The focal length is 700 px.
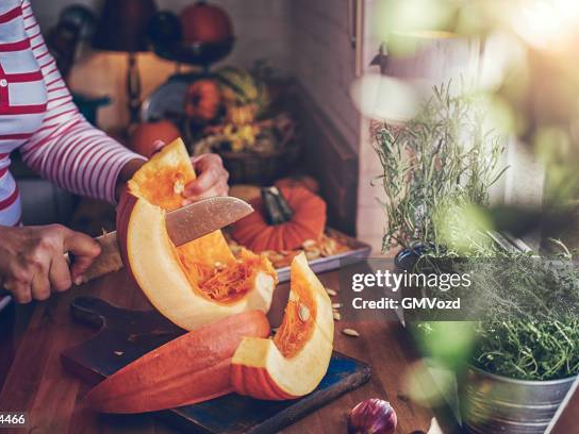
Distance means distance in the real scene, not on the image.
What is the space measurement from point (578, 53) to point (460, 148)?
0.22 metres

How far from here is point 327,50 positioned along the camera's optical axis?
2.24m

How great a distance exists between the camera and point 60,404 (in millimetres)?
1058

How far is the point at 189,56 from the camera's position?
109 inches

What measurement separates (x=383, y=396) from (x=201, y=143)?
1382 millimetres

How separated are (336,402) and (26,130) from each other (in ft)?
2.66

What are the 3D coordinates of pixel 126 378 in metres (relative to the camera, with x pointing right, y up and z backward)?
(-0.23, -0.22, -0.97)

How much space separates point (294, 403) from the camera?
0.98 metres

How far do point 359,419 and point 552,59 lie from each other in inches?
26.0

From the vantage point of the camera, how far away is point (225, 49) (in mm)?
2845

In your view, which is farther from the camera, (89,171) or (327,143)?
(327,143)

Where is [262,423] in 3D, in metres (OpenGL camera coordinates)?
(-0.04, -0.28, -0.95)

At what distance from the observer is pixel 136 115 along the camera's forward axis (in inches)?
121

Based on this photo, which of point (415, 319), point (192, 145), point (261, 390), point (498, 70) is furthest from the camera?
point (192, 145)

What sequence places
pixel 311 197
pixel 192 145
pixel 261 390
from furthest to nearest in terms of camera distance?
pixel 192 145
pixel 311 197
pixel 261 390

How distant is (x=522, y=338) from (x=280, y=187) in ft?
3.78

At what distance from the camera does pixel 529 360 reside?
2.89ft

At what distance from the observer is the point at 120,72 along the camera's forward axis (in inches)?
126

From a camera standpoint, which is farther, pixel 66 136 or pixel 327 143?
pixel 327 143

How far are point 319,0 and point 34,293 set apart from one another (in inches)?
62.9

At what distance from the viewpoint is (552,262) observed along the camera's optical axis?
98 cm

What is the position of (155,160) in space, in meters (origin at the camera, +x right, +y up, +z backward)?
(-0.23, 0.10, -1.20)

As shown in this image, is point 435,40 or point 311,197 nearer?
point 435,40
